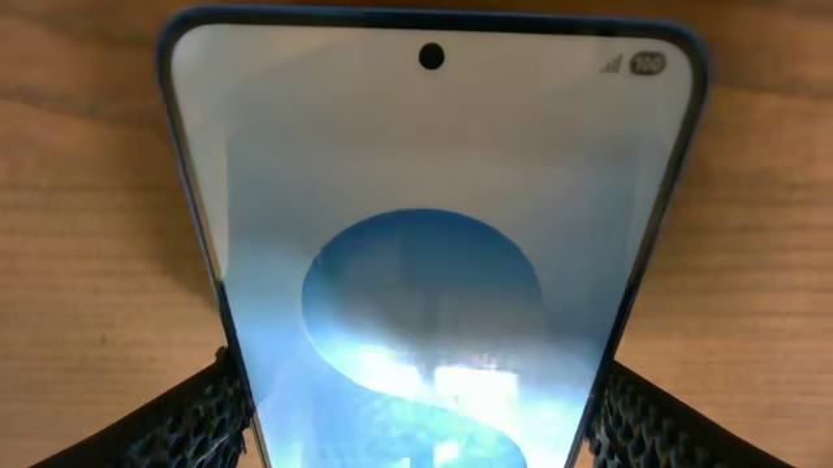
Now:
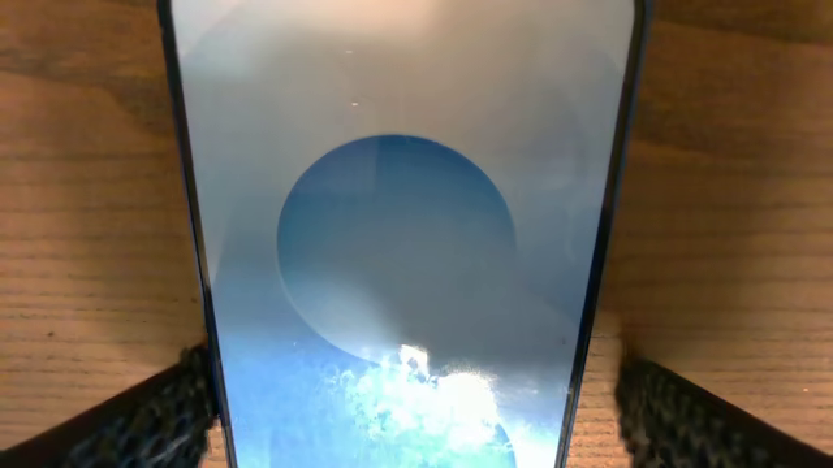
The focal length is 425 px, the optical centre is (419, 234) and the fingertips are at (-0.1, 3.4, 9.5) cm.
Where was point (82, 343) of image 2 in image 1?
[132, 347]
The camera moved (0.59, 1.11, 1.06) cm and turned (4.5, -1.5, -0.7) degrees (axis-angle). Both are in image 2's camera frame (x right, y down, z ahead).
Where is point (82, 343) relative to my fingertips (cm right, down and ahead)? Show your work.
In image 1: (132, 347)
Lens distortion: small
Without the rotation = (132, 347) rotated by (-4.5, 1.5, 0.7) degrees = (140, 378)
Disparity in x = 140 - 82 = 58 px
Pixels from centre = 140 - 419 = -279 px
Depth = (focal length · move right - pixels from centre · move ahead) / disparity = (425 · 0.59 - (-279) · 1.06) / 58 = (250.75 - (-295.74)) / 58 = 546.49 / 58 = 9.4 cm
Right of the camera = (x - centre x) · depth / focal length = (82 - 419) · 9.4 / 425 = -7.5 cm
Down from the camera = (y - centre y) · depth / focal length = (343 - 234) · 9.4 / 425 = 2.4 cm
Offset = (right, down, depth) - fingertips = (-7.5, 2.4, 9.4) - (-0.1, 3.4, 9.5) = (-7.4, -1.0, -0.1) cm
Between the fingers? no
